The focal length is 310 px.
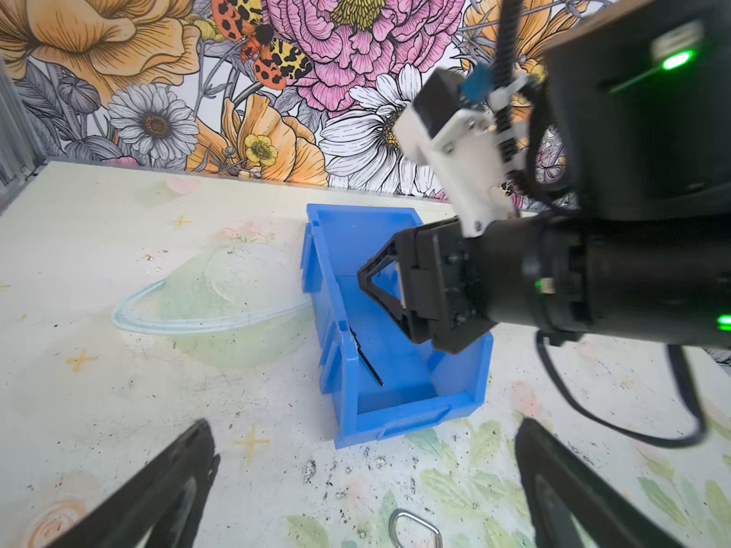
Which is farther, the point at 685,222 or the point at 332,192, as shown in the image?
the point at 332,192

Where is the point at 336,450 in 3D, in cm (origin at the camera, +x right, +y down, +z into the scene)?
(-2.9, 16.3, 31.0)

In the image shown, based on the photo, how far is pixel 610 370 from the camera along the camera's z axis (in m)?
0.476

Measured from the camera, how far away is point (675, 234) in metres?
0.110

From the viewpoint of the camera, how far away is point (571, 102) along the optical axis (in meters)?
0.099

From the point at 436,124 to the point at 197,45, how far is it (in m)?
0.467

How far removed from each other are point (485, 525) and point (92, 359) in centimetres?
41.3

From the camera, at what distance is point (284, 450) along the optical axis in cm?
30.0

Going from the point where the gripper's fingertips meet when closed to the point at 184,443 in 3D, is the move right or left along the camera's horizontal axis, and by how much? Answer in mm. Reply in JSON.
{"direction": "left", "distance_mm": 47}

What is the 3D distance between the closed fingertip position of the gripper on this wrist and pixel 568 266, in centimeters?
11.2

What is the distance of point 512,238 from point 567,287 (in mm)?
33

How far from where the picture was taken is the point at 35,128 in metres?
0.485

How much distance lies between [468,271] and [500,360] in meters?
0.313

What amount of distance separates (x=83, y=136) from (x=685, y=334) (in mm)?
745

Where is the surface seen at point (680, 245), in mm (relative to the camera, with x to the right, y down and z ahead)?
(112, -9, 109)

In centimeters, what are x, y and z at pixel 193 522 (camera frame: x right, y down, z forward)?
(-4.6, 6.2, 8.5)

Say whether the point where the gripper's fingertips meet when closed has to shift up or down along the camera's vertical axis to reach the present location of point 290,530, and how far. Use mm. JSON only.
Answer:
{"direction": "down", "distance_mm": 151}

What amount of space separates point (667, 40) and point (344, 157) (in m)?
0.577

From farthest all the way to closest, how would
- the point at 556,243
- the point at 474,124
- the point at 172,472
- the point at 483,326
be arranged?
the point at 483,326 → the point at 474,124 → the point at 556,243 → the point at 172,472

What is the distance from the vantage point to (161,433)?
0.933 feet

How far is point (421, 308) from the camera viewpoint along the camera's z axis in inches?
7.24

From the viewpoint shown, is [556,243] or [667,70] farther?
[556,243]

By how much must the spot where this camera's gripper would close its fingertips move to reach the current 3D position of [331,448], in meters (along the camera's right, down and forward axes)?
(-0.034, 0.113, 0.215)

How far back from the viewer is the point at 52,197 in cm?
43.4

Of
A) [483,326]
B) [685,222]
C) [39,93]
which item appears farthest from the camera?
[39,93]

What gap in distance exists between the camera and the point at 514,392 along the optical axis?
1.342 feet

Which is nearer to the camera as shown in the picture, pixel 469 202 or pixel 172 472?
pixel 172 472
